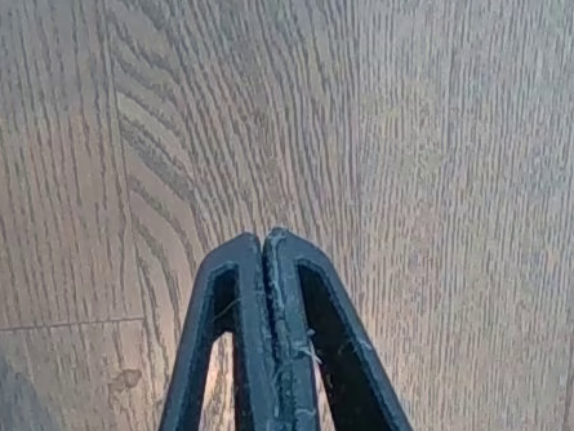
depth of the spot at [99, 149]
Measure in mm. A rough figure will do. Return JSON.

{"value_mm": 443}

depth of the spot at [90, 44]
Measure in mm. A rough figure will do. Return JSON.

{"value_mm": 426}

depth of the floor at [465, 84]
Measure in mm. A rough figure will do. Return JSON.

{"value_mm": 448}

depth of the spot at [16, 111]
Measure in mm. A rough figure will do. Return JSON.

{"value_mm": 433}

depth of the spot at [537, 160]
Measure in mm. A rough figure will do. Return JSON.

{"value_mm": 464}

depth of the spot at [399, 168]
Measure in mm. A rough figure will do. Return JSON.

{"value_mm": 458}

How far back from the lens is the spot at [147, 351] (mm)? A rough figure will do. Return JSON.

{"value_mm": 483}

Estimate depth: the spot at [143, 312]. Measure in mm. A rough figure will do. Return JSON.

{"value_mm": 475}

